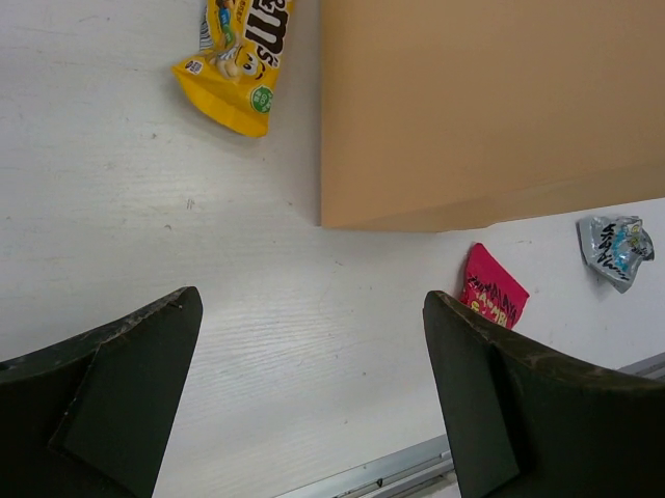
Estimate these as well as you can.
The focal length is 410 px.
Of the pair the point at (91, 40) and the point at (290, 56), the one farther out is the point at (290, 56).
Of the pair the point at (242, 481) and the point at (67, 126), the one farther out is the point at (242, 481).
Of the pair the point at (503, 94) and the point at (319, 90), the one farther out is the point at (319, 90).
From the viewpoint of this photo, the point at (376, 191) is 23 cm away.
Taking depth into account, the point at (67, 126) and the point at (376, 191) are 18 cm apart.
